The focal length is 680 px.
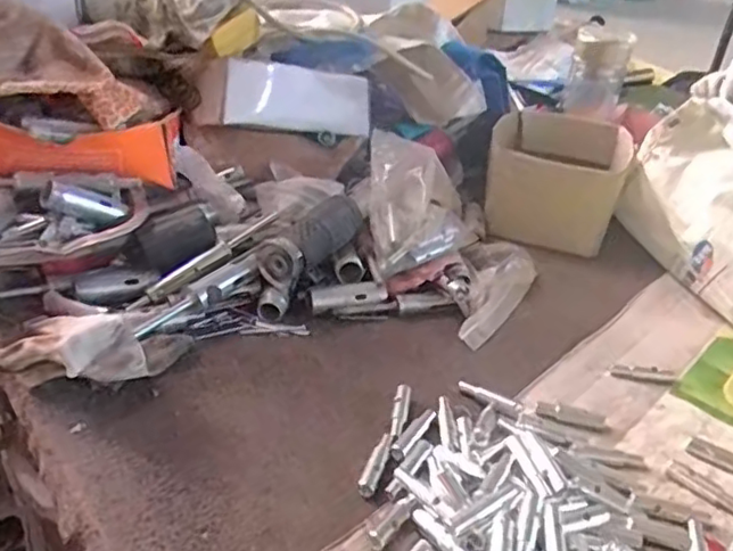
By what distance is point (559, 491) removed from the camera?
0.425 meters

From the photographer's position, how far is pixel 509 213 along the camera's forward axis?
73.9 centimetres

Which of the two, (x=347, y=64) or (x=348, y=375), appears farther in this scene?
(x=347, y=64)

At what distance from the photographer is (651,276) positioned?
0.707 meters

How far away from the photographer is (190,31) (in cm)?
66.9

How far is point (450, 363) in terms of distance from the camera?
0.558 meters

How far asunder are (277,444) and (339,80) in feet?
1.401

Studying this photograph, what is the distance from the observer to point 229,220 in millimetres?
643

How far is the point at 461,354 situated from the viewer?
0.571 m

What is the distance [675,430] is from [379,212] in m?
0.308

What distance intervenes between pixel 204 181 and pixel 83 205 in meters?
0.128

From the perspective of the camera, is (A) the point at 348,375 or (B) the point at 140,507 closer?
(B) the point at 140,507

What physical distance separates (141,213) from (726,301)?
0.530 meters

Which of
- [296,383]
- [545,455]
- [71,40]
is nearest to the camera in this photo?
[545,455]

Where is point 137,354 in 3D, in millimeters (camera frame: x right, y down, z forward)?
(-164, 56, 486)

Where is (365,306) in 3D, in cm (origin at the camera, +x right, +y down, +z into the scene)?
(-0.1, 2.8, 60.0)

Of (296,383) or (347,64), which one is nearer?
(296,383)

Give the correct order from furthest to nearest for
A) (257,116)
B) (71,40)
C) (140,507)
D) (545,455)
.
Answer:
(257,116), (71,40), (545,455), (140,507)

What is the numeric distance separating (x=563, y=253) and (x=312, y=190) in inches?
11.27

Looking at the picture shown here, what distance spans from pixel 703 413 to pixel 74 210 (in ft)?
1.741

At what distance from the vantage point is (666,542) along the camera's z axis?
0.420 metres

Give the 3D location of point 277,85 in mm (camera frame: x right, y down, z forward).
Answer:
(-92, -195, 702)

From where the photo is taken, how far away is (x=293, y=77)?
708 millimetres
